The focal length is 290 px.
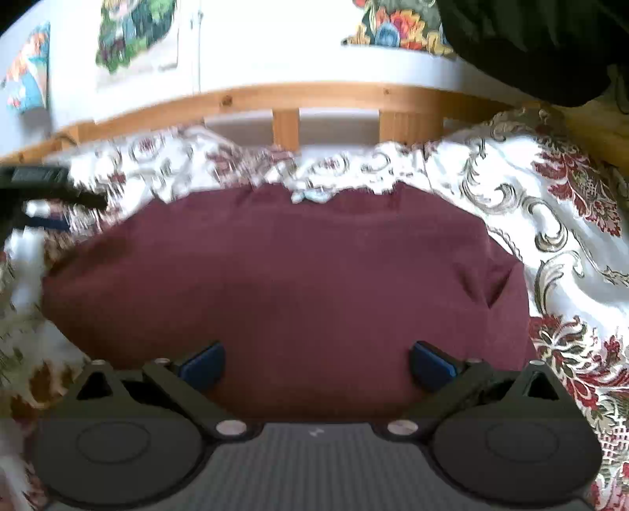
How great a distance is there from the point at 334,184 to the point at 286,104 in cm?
20.7

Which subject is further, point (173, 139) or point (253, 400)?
point (173, 139)

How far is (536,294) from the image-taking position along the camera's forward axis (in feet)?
0.677

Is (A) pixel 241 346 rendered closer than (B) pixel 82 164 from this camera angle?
Yes

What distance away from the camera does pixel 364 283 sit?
0.222 metres

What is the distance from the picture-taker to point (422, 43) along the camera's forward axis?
1.399 feet

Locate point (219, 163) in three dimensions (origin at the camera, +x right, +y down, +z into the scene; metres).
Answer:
(-0.171, -0.189, 0.457)

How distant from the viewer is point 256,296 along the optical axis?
21.2 centimetres

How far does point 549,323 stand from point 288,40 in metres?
0.623

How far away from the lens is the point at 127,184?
0.376m

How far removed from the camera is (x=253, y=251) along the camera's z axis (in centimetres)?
26.1

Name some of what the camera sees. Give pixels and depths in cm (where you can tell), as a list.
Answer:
- white wall bearing colourful pictures (135, 35)
- maroon garment (283, 275): 23.2 cm

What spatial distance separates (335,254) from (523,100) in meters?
0.603

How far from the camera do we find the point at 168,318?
7.53 inches

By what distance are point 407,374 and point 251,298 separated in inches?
4.79

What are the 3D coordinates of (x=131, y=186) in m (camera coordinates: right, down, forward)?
(-0.297, -0.137, 0.379)

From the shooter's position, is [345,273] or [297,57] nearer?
[345,273]

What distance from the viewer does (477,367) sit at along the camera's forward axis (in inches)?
3.32
